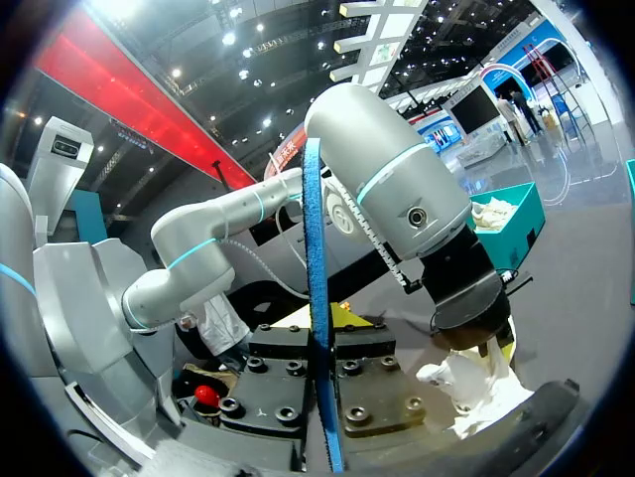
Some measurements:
Give the depth of the surface at (221, 324) relative to the camera. I need it in cm. Return JSON. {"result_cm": 127.9}
please estimate depth for the surface at (315, 49)
I need it in cm. Return JSON. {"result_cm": 416.4}
How far is the surface at (406, 147) from where the picture was taken? I need it in cm. Return JSON. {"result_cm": 16.0}
Need depth of the surface at (174, 247) from the camera. I need it in cm. Return JSON. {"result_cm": 31.7}
Camera-to-surface at (413, 331) range? I need it in cm. Return JSON. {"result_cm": 48.4}
